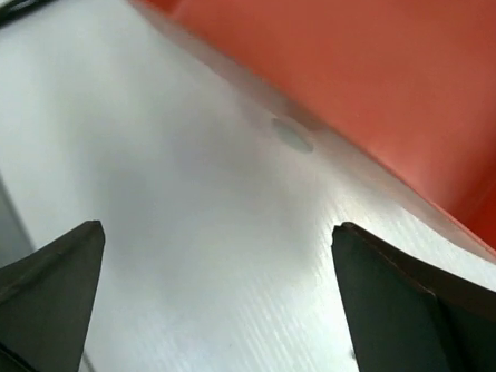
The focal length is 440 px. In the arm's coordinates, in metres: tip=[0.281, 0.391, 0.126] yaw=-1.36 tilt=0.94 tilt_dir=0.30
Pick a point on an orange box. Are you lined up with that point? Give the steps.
Orange box: at (401, 22)
Where the gripper would land if lowered vertically: (245, 217)
Gap right in the picture ≈ 0.083 m
Gap up in the picture ≈ 0.096 m
Picture right, in the arm's axes = (cos(yaw), sin(yaw)) = (cos(-1.36), sin(-1.36)) = (0.209, -0.978)
Picture up, in the arm's axes = (-sin(yaw), cos(yaw)) = (0.978, 0.209)
Move = gap right × picture right + gap up × picture up = 0.083 × (0.209, -0.978) + 0.096 × (0.978, 0.209) = (0.111, -0.061) m
New position = tip + move = (0.281, 0.391) + (0.111, -0.061) = (0.392, 0.330) m
Distance to move = √(0.111² + (-0.061)²) = 0.127 m
Lined up (within 0.02 m)? 0.127 ≥ 0.02, so no
